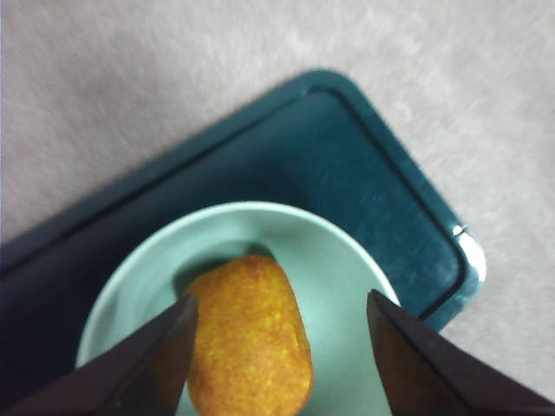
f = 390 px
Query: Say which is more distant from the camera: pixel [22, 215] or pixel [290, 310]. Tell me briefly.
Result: I'd go with pixel [22, 215].
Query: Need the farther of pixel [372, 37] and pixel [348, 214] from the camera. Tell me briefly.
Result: That would be pixel [372, 37].
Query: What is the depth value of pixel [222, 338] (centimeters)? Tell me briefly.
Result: 15.1 cm, roughly.
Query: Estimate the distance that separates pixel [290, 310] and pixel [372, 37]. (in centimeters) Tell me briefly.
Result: About 19.1 cm apart.
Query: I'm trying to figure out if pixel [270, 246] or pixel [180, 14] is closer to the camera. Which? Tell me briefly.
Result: Closer: pixel [270, 246]
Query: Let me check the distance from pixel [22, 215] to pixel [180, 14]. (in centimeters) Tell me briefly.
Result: About 14.3 cm apart.
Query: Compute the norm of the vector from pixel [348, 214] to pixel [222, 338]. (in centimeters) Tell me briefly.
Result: They're about 10.7 cm apart.
